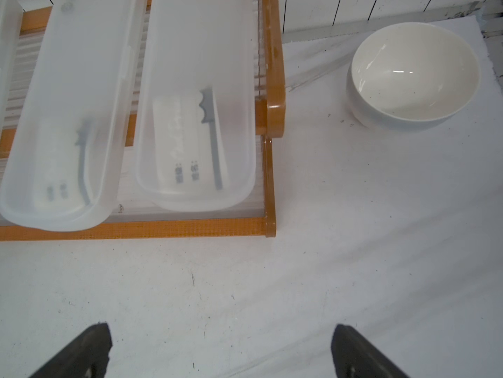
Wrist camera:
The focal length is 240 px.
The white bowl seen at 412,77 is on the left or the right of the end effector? Right.
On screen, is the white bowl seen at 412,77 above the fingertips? Yes.
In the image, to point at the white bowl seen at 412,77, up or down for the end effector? Up.
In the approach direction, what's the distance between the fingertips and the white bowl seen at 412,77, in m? 0.258 m.
